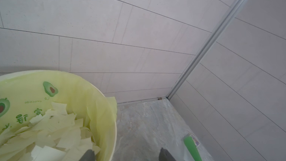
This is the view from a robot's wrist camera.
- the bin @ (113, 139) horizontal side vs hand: left
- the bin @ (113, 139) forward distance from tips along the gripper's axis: 10 cm
